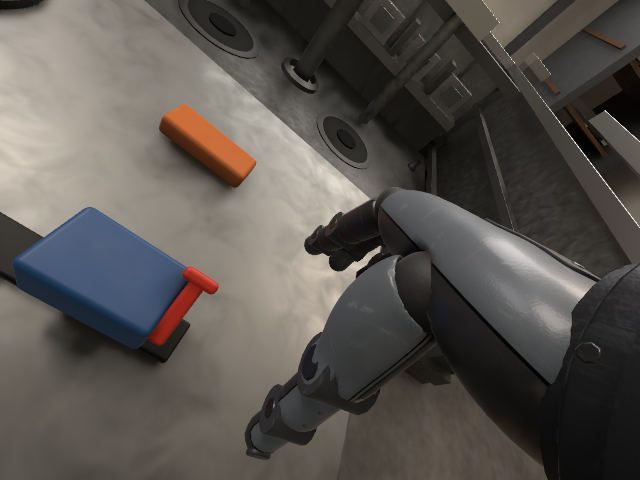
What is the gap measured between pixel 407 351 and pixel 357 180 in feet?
6.741

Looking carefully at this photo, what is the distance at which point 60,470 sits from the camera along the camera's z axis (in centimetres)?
20.1

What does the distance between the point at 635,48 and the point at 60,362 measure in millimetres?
5541

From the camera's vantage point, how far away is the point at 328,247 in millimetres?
187

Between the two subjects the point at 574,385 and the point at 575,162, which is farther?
the point at 575,162

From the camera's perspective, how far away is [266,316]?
0.347 meters

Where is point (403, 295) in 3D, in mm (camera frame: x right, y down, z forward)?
(24, 16, 84)

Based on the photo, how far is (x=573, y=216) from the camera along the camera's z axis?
1412mm

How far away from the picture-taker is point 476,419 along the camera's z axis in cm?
178.8

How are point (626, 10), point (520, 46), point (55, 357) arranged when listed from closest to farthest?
point (55, 357) < point (626, 10) < point (520, 46)

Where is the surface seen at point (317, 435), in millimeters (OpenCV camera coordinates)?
(-3, 210, 318)

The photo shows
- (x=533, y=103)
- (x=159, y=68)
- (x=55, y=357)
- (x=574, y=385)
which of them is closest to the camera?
(x=574, y=385)

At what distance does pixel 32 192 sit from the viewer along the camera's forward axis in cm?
26.6

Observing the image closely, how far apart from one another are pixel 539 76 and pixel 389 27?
4.681ft

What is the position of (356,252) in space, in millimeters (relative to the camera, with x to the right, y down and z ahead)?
(26, 9, 210)

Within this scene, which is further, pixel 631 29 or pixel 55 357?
pixel 631 29

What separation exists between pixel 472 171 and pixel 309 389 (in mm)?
2631

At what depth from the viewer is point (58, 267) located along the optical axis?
185 mm

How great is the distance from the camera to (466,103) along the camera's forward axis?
2985mm

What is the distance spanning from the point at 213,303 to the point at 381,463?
135.8 cm

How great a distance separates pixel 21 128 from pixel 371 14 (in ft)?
8.885

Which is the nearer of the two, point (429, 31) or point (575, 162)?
point (575, 162)

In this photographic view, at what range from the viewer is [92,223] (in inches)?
8.21
